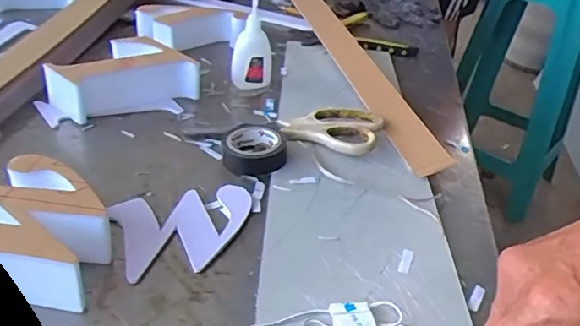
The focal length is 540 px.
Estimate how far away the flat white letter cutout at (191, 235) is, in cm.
40.1
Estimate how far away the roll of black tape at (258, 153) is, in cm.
48.4
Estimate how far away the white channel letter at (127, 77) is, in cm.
54.8
